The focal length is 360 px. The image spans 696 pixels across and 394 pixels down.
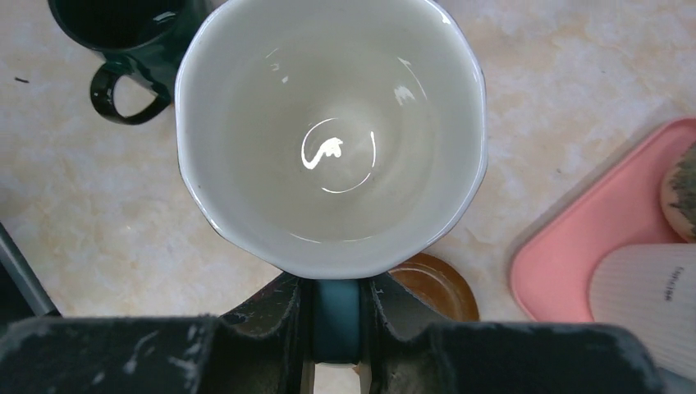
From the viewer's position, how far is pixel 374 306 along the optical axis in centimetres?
8.1

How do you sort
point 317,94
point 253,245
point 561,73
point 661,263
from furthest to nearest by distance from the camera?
point 561,73
point 661,263
point 317,94
point 253,245

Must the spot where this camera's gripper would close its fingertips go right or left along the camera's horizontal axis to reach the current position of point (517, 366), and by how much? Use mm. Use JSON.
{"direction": "right", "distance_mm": 19}

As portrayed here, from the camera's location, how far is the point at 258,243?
0.307 feet

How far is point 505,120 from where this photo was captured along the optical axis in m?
0.30

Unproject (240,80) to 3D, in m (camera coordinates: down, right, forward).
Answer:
(-0.034, -0.031, 0.101)

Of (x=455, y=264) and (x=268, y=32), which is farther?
(x=455, y=264)

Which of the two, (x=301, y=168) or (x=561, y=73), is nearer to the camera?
(x=301, y=168)

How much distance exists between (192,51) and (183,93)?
11 millimetres

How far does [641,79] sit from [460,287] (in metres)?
0.24

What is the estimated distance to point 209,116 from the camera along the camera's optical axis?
9.6 centimetres

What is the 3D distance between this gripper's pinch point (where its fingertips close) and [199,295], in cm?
18.7

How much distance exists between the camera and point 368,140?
4.87 inches

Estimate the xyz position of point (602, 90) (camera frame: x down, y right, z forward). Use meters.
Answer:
(-0.093, 0.218, 0.301)

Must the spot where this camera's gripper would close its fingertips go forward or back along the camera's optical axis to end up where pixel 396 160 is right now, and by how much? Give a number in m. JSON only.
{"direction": "back", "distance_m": 0.032}

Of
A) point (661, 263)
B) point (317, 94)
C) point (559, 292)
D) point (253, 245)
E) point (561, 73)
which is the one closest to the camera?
point (253, 245)

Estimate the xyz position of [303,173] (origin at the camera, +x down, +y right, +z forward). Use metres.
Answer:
(-0.009, -0.016, 0.123)

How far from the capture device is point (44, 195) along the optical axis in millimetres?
292

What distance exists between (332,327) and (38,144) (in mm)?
334

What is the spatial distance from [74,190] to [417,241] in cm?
31.7

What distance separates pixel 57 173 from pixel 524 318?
0.40m

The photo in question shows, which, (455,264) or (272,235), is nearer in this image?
(272,235)

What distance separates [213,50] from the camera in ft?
0.30

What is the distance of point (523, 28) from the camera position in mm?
307

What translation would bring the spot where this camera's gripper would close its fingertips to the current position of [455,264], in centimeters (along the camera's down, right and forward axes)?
(3.2, 9.1, 13.8)

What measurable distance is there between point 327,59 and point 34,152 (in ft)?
1.04

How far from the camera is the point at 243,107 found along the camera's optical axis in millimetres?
105
